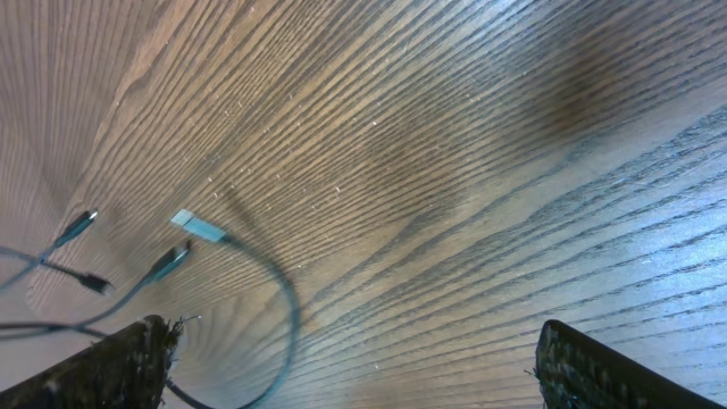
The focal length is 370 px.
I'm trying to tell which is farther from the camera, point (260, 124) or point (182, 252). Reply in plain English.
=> My answer is point (182, 252).
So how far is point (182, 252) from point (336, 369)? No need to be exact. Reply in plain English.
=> About 155 millimeters, straight-line.
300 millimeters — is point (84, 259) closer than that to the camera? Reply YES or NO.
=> NO
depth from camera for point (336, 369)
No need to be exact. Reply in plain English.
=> I'd estimate 266 millimeters.
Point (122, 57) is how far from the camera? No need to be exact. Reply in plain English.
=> 227 millimeters, roughly.
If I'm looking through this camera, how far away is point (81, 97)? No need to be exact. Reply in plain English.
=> The camera is 271 millimeters from point (81, 97).
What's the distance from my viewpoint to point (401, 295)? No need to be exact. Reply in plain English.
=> Point (401, 295) sits about 201 millimeters away.
